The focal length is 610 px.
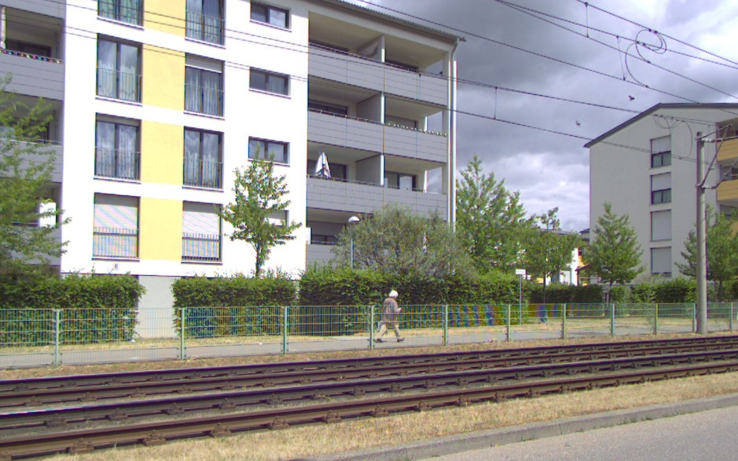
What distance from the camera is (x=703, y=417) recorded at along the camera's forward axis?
7.21 metres

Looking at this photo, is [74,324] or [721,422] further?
[74,324]

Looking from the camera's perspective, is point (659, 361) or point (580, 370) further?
point (659, 361)

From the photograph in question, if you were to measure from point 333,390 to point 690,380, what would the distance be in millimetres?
5367

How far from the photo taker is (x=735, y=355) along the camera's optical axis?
13855 mm

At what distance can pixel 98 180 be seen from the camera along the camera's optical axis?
67.2 feet

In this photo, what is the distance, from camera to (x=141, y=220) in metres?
21.3

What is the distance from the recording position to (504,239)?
1312 inches

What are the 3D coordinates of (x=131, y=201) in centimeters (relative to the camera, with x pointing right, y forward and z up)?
(-867, 2132, 105)

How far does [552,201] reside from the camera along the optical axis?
2841cm

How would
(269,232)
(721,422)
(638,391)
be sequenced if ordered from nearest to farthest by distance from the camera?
(721,422)
(638,391)
(269,232)

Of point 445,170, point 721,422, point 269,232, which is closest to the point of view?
point 721,422

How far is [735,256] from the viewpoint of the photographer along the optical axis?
1422 inches

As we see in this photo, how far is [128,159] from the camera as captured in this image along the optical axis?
70.1 ft

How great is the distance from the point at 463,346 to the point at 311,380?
6.00 metres

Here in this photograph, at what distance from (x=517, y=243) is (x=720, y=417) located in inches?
1086

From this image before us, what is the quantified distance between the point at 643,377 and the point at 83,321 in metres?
13.6

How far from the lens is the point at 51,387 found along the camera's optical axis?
323 inches

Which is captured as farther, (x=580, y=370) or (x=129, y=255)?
(x=129, y=255)

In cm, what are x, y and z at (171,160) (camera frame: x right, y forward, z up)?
(-740, 2217, 254)

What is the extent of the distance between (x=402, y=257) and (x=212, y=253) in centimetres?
731

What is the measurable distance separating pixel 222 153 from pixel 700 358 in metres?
16.9

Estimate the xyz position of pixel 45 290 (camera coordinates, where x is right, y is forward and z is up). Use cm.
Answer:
(-874, 1537, -152)
